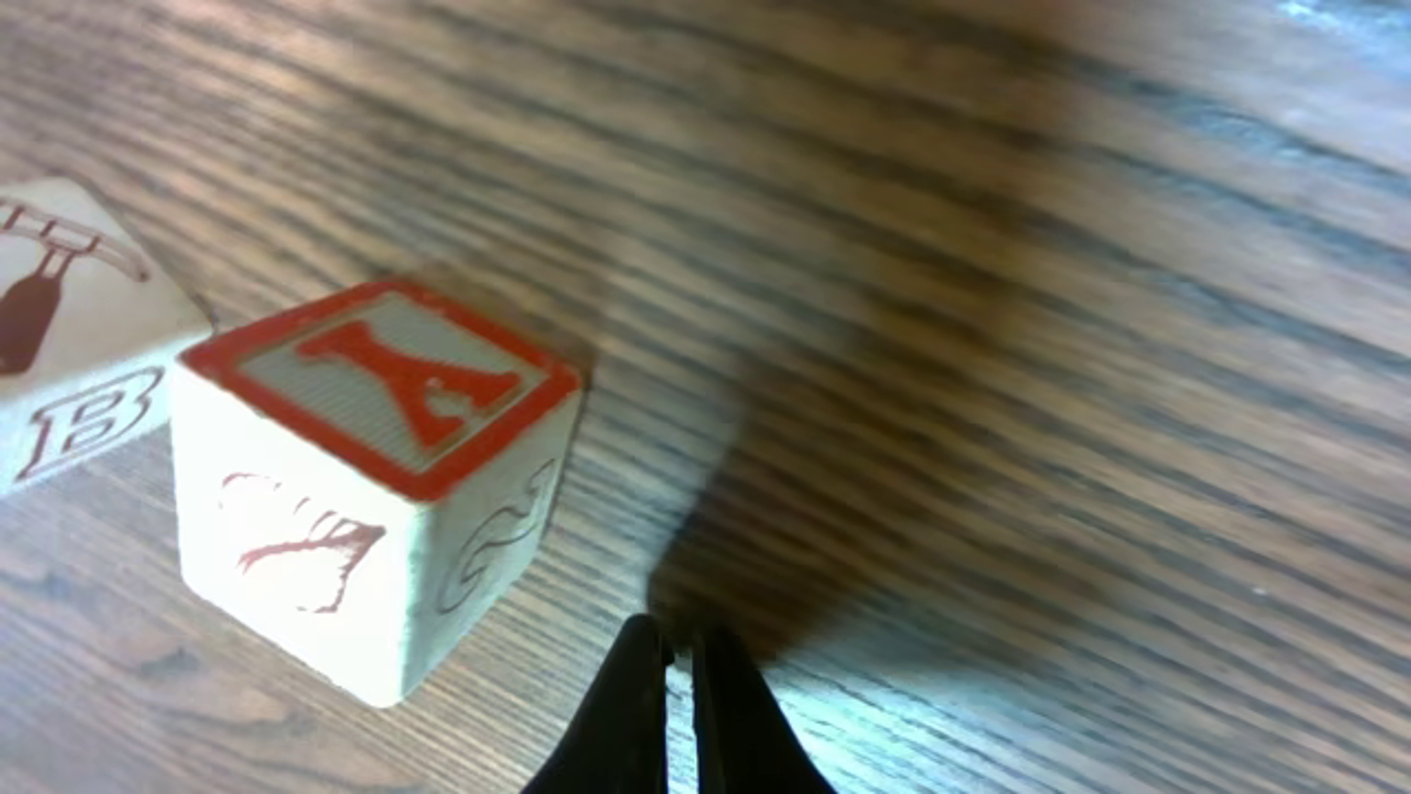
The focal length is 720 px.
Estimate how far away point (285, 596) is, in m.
0.072
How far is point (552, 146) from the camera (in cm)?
7.5
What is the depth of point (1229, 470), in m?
0.064
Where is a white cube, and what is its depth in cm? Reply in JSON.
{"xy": [375, 422], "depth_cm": 6.7}
